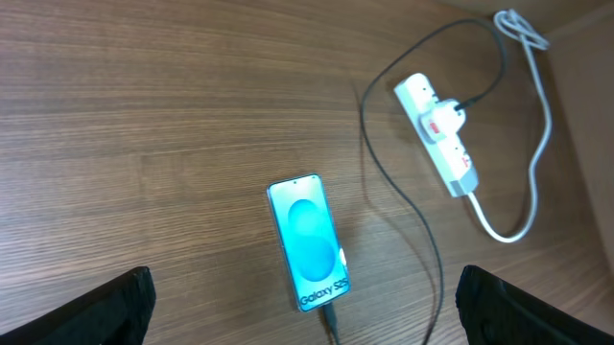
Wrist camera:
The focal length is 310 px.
measured fingertip distance to the phone at (x=312, y=248) ... 10.5 inches.
